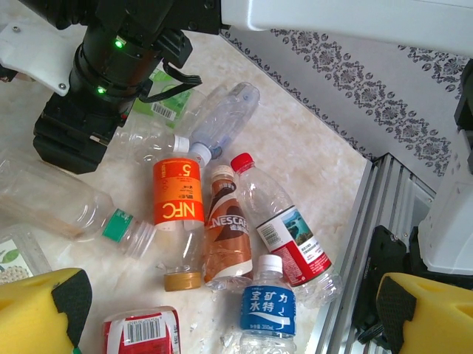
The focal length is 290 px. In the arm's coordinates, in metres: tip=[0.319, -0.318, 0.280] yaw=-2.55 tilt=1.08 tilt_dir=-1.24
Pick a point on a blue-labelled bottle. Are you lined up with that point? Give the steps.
Blue-labelled bottle: pixel (267, 305)
Spot straight below the gripper: (133, 331)
Gap right in the picture ≈ 0.139 m
Gap up in the picture ≈ 0.032 m
Picture right, in the arm's axes = (cos(yaw), sin(yaw)) = (cos(-2.55), sin(-2.55)) = (-0.830, -0.558)
Picture up, in the arm's axes = (-sin(yaw), cos(yaw)) = (0.558, -0.830)
Move = gap right × picture right + gap up × picture up = 0.139 × (-0.830, -0.558) + 0.032 × (0.558, -0.830) = (-0.098, -0.104) m
Target = tip + move = (0.319, -0.318) + (-0.098, -0.104) = (0.221, -0.422) m
Length of the move = √((-0.098)² + (-0.104)²) = 0.143 m
Lined up (within 0.02 m)? 0.143 ≥ 0.02, so no
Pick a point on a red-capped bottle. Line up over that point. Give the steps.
Red-capped bottle: pixel (284, 236)
Spot straight below the gripper: (133, 331)
Gap right in the picture ≈ 0.171 m
Gap up in the picture ≈ 0.119 m
Picture right, in the arm's axes = (cos(yaw), sin(yaw)) = (cos(-2.55), sin(-2.55)) = (-0.830, -0.558)
Picture up, in the arm's axes = (-sin(yaw), cos(yaw)) = (0.558, -0.830)
Move = gap right × picture right + gap up × picture up = 0.171 × (-0.830, -0.558) + 0.119 × (0.558, -0.830) = (-0.076, -0.194) m
Target = tip + move = (0.319, -0.318) + (-0.076, -0.194) = (0.243, -0.512) m
Length of the move = √((-0.076)² + (-0.194)²) = 0.208 m
Lined up before the move (within 0.02 m)? 0.208 ≥ 0.02, so no
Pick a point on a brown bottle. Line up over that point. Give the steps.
Brown bottle: pixel (228, 236)
Spot straight below the gripper: (133, 331)
Gap right in the picture ≈ 0.089 m
Gap up in the picture ≈ 0.103 m
Picture right, in the arm's axes = (cos(yaw), sin(yaw)) = (cos(-2.55), sin(-2.55)) = (-0.830, -0.558)
Picture up, in the arm's axes = (-sin(yaw), cos(yaw)) = (0.558, -0.830)
Move = gap right × picture right + gap up × picture up = 0.089 × (-0.830, -0.558) + 0.103 × (0.558, -0.830) = (-0.016, -0.135) m
Target = tip + move = (0.319, -0.318) + (-0.016, -0.135) = (0.303, -0.453) m
Length of the move = √((-0.016)² + (-0.135)²) = 0.136 m
Lined up before the move (within 0.02 m)? 0.136 ≥ 0.02, so no
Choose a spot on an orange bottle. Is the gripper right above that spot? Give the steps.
Orange bottle: pixel (178, 200)
Spot straight below the gripper: (133, 331)
Gap right in the picture ≈ 0.025 m
Gap up in the picture ≈ 0.132 m
Picture right, in the arm's axes = (cos(yaw), sin(yaw)) = (cos(-2.55), sin(-2.55)) = (-0.830, -0.558)
Picture up, in the arm's axes = (-sin(yaw), cos(yaw)) = (0.558, -0.830)
Move = gap right × picture right + gap up × picture up = 0.025 × (-0.830, -0.558) + 0.132 × (0.558, -0.830) = (0.053, -0.124) m
Target = tip + move = (0.319, -0.318) + (0.053, -0.124) = (0.372, -0.442) m
Length of the move = √(0.053² + (-0.124)²) = 0.135 m
Lined up (within 0.02 m)? 0.135 ≥ 0.02, so no
